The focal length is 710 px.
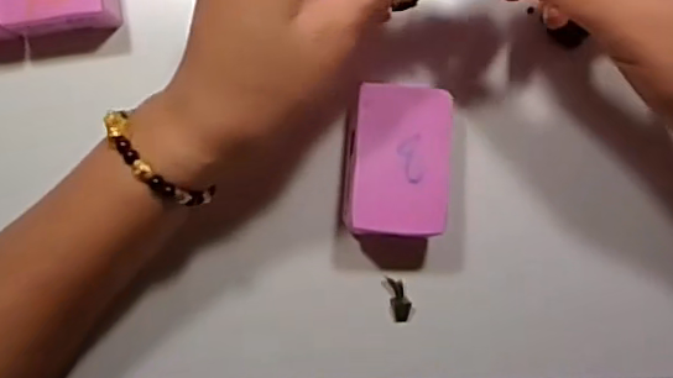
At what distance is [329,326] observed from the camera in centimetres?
36.5

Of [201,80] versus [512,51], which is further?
[512,51]

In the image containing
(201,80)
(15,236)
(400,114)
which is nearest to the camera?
(201,80)

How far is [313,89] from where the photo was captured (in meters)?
0.265

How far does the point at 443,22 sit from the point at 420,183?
8.3cm

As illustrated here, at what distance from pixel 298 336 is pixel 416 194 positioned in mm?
102

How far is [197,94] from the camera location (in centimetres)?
26.6

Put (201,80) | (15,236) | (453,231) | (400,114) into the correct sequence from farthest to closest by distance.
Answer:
1. (453,231)
2. (400,114)
3. (15,236)
4. (201,80)

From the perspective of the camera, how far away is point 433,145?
1.067 ft

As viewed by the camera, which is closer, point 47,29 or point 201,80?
point 201,80

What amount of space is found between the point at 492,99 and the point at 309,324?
0.484ft

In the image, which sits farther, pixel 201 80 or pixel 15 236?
pixel 15 236

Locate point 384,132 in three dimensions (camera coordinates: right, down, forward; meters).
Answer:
(0.022, -0.026, 0.325)

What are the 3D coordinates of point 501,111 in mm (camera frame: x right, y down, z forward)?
(83, -39, 356)

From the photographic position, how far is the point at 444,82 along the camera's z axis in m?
0.351

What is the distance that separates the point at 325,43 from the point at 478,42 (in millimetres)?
117

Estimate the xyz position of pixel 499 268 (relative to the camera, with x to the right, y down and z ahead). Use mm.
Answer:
(83, 41, 362)

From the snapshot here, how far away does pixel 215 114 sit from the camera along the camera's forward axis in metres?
0.264

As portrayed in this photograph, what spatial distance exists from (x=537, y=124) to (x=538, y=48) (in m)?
0.038

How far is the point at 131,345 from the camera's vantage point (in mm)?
357

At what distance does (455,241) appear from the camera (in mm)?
361

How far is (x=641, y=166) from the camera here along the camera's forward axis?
35.6 cm

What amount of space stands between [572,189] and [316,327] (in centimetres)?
14.8
